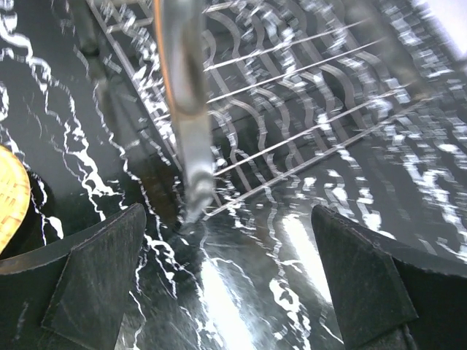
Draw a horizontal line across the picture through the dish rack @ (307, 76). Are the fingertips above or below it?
below
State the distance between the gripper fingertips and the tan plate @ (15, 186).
22.6 cm
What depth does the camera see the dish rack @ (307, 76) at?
44.8 cm
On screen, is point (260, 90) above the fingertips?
yes
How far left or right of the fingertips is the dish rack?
11.5 cm to the right
